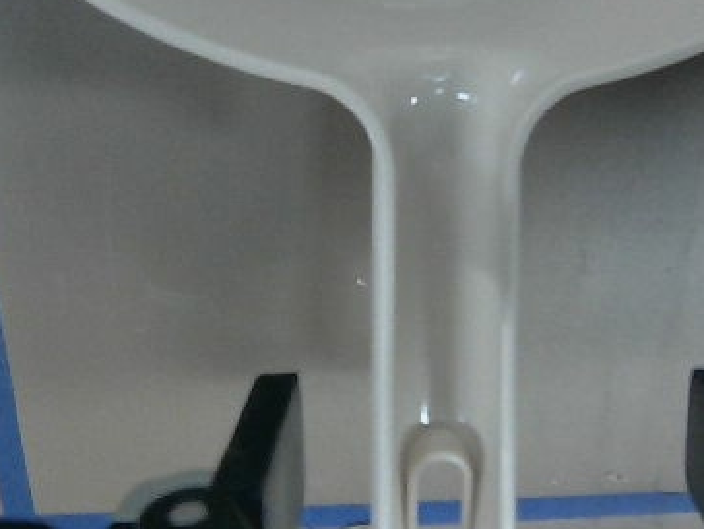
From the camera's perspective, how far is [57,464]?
27.8 cm

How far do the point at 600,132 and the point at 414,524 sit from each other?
0.386 feet

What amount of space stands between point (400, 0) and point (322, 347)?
0.104 metres

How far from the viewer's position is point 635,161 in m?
0.248

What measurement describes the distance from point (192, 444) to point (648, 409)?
139mm

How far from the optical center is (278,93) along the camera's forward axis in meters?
0.244

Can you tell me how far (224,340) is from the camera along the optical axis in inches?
10.47

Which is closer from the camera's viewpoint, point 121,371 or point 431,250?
point 431,250

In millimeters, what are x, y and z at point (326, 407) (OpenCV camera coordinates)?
(-7, 43, 273)

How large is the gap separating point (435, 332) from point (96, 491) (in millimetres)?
133

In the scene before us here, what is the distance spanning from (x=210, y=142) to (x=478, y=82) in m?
0.083

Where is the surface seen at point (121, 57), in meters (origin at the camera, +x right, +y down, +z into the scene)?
(-0.061, -0.055, 0.240)

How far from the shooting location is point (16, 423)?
276 mm

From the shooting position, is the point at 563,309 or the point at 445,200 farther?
the point at 563,309

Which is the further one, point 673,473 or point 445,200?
point 673,473

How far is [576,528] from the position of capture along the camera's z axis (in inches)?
11.30

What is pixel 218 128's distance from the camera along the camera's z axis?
246 millimetres

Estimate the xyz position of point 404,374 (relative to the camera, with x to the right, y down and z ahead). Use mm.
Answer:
(12, 25, 205)

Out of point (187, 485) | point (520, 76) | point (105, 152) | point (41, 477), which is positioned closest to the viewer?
point (187, 485)

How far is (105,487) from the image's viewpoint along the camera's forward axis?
28.1 cm

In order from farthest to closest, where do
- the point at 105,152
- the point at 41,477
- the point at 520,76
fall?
1. the point at 41,477
2. the point at 105,152
3. the point at 520,76

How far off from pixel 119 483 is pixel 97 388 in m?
0.032

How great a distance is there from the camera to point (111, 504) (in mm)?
283
